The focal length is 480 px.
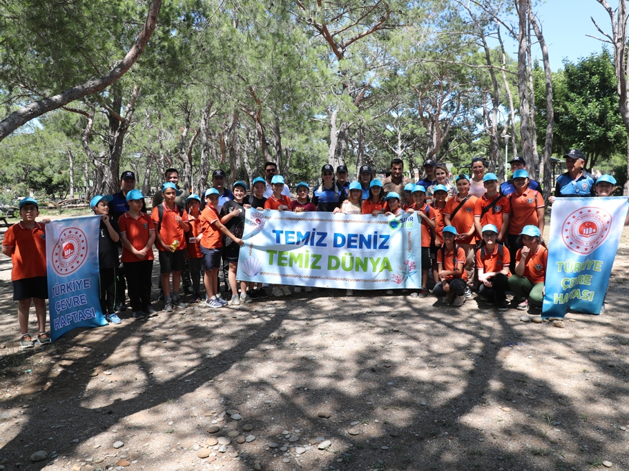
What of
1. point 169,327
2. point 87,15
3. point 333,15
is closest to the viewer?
point 169,327

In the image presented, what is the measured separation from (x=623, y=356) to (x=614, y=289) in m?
2.83

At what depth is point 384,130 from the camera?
41.8 metres

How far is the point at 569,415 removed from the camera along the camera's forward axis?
3.48 metres

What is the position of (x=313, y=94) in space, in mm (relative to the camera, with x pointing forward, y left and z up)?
(13461, 41, 3992)

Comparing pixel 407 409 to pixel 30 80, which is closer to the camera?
pixel 407 409

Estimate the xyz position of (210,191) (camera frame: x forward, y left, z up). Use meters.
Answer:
(6.56, 1.43, 0.61)

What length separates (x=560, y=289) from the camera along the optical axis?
18.0ft

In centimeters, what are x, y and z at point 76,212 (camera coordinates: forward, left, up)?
(3091, 1544, 153)

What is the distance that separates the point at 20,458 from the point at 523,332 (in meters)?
4.68

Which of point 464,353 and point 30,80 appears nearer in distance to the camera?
point 464,353

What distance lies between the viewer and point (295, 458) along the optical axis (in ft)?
10.2

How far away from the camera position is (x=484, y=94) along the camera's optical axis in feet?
102

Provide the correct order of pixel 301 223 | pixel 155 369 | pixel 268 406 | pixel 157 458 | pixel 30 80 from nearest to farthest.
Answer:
pixel 157 458
pixel 268 406
pixel 155 369
pixel 301 223
pixel 30 80

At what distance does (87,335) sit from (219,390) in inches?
93.2

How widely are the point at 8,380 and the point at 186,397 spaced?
1843 mm

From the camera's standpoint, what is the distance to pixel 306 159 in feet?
167

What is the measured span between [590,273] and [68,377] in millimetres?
5610

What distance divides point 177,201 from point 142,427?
3856 mm

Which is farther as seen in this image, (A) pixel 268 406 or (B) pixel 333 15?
(B) pixel 333 15

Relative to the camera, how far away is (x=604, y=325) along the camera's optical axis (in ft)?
17.4

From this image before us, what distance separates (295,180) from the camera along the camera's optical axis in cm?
5689

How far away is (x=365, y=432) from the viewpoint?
339 centimetres
